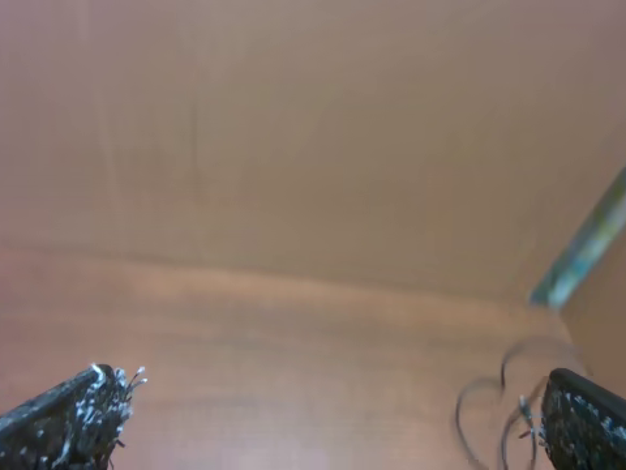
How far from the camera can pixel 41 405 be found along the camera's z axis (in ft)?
0.239

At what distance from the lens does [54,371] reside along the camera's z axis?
64.3 cm

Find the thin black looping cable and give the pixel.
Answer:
(459,418)

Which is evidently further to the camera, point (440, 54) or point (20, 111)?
point (20, 111)

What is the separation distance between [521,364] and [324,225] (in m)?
0.432

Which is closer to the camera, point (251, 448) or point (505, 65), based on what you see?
point (505, 65)

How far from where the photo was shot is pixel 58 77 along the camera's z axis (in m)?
0.612

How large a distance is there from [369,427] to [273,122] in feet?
1.561

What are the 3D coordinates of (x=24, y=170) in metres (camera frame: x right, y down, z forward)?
(-0.470, -0.106, 0.717)

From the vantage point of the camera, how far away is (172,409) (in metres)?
0.619

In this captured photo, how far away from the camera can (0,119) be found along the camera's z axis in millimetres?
661

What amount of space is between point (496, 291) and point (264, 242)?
477mm

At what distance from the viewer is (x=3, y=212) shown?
0.775 metres

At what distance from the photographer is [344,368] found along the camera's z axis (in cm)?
69.4

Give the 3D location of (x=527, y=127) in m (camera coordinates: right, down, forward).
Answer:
(0.319, -0.160, 0.606)

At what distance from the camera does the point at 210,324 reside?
2.403 feet

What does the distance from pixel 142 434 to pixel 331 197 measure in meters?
0.443

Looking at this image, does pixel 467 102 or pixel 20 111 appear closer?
pixel 467 102
